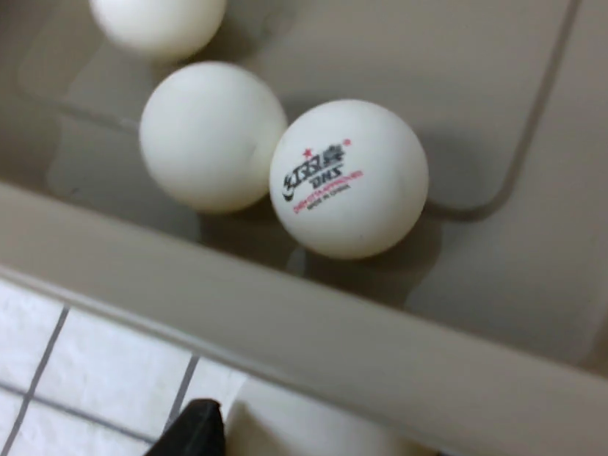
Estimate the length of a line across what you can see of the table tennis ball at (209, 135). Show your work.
True span ≈ 3.7 cm
Endpoints: (189, 206), (230, 65)
Span in pixels = √((230 − 189)² + (206 − 65)²) = 147 px
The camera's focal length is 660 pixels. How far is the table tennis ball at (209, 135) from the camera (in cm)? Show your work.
Depth = focal length × true span / span in pixels = 660 × 3.7 / 147 = 16.6 cm
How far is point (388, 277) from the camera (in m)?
0.19
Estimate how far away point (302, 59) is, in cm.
21.7
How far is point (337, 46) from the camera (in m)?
0.22
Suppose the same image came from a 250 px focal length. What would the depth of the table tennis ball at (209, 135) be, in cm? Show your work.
Depth = focal length × true span / span in pixels = 250 × 3.7 / 147 = 6.3 cm
